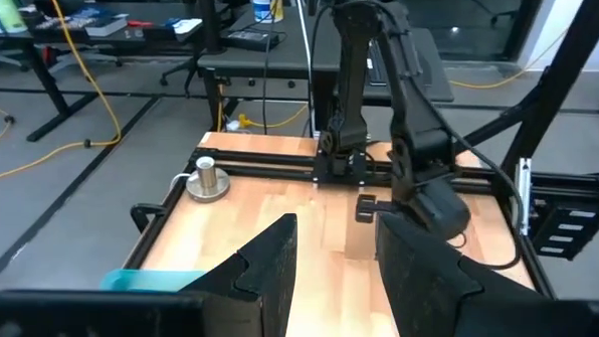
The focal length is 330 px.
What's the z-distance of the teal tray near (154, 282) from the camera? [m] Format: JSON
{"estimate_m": 0.54}
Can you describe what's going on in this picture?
A black robot arm is mounted on a dark metal frame around a light wooden work surface, seen from between a pair of gripper fingers. A small metal cylinder on a round base and part of a teal object are on the left. Behind the work surface are desks, cables and a grey floor.
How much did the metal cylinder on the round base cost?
The photo can't show that.
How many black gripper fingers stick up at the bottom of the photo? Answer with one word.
Two
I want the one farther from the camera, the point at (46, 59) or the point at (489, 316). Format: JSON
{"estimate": "point at (46, 59)"}
